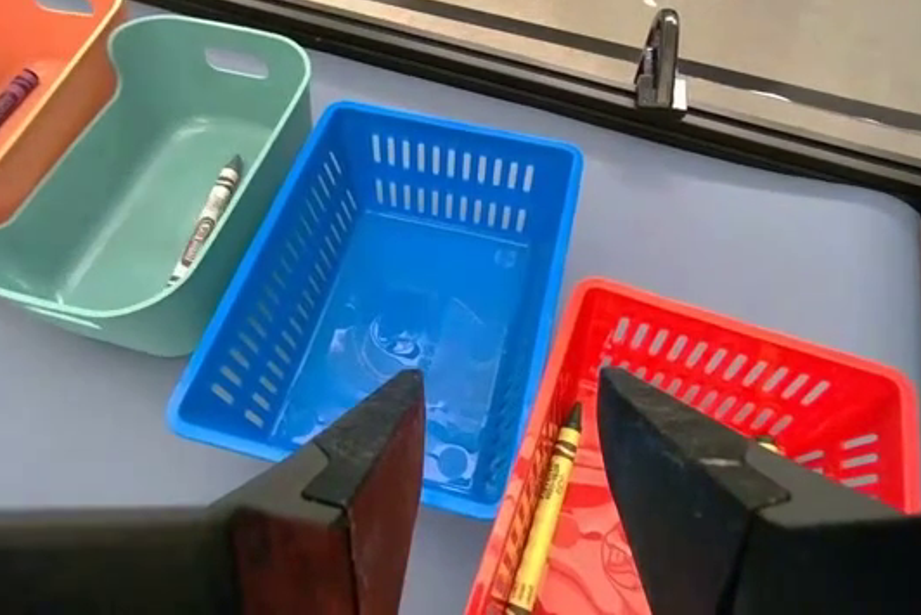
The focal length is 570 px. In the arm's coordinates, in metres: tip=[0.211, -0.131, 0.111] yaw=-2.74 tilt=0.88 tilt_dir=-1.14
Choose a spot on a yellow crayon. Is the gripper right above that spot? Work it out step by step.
Yellow crayon: at (532, 562)
Where the gripper would land: (506, 474)
Error right in the picture ≈ 0.010 m
Error up in the picture ≈ -0.020 m
Picture right, in the arm's axes = (cos(yaw), sin(yaw)) = (cos(-2.74), sin(-2.74)) = (-0.920, -0.391)
Picture up, in the arm's axes = (-sin(yaw), cos(yaw)) = (0.391, -0.920)
Move = error right × picture right + error up × picture up = 0.010 × (-0.920, -0.391) + (-0.020) × (0.391, -0.920) = (-0.017, 0.014) m
New position = tip + move = (0.211, -0.131) + (-0.017, 0.014) = (0.194, -0.117) m
Length of the move = √((-0.017)² + 0.014²) = 0.022 m
Lined up (within 0.02 m)? 0.022 ≥ 0.02, so no
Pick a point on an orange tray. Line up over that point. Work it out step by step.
Orange tray: at (9, 32)
Where the gripper would land: (506, 474)
Error right in the picture ≈ -0.265 m
Error up in the picture ≈ 0.244 m
Picture right, in the arm's axes = (cos(yaw), sin(yaw)) = (cos(-2.74), sin(-2.74)) = (-0.920, -0.391)
Picture up, in the arm's axes = (-sin(yaw), cos(yaw)) = (0.391, -0.920)
Move = error right × picture right + error up × picture up = -0.265 × (-0.920, -0.391) + 0.244 × (0.391, -0.920) = (0.339, -0.121) m
New position = tip + move = (0.211, -0.131) + (0.339, -0.121) = (0.550, -0.252) m
Length of the move = √(0.339² + (-0.121)²) = 0.360 m
Lined up to begin with (within 0.02 m)? 0.360 ≥ 0.02, so no
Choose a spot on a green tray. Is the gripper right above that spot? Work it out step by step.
Green tray: at (210, 103)
Where the gripper would land: (506, 474)
Error right in the picture ≈ -0.149 m
Error up in the picture ≈ 0.200 m
Picture right, in the arm's axes = (cos(yaw), sin(yaw)) = (cos(-2.74), sin(-2.74)) = (-0.920, -0.391)
Picture up, in the arm's axes = (-sin(yaw), cos(yaw)) = (0.391, -0.920)
Move = error right × picture right + error up × picture up = -0.149 × (-0.920, -0.391) + 0.200 × (0.391, -0.920) = (0.215, -0.126) m
New position = tip + move = (0.211, -0.131) + (0.215, -0.126) = (0.426, -0.257) m
Length of the move = √(0.215² + (-0.126)²) = 0.249 m
Lined up (within 0.02 m)? 0.249 ≥ 0.02, so no
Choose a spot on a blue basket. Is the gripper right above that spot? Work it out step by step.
Blue basket: at (399, 276)
Where the gripper would land: (506, 474)
Error right in the picture ≈ -0.045 m
Error up in the picture ≈ 0.104 m
Picture right, in the arm's axes = (cos(yaw), sin(yaw)) = (cos(-2.74), sin(-2.74)) = (-0.920, -0.391)
Picture up, in the arm's axes = (-sin(yaw), cos(yaw)) = (0.391, -0.920)
Move = error right × picture right + error up × picture up = -0.045 × (-0.920, -0.391) + 0.104 × (0.391, -0.920) = (0.082, -0.078) m
New position = tip + move = (0.211, -0.131) + (0.082, -0.078) = (0.293, -0.209) m
Length of the move = √(0.082² + (-0.078)²) = 0.113 m
Lined up (within 0.02 m)? 0.113 ≥ 0.02, so no
